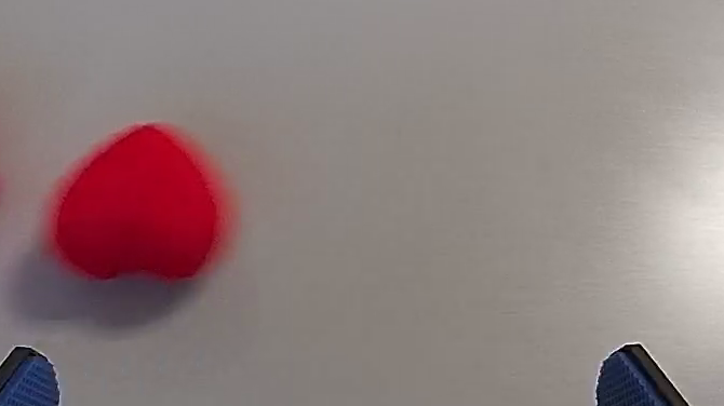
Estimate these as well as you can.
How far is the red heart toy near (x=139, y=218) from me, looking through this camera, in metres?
around 0.158 m

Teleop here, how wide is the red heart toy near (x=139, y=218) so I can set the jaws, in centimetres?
around 4.6 cm

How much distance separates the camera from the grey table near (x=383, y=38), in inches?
around 9.0 in

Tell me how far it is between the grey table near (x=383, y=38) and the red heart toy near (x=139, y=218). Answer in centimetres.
around 11.2 cm

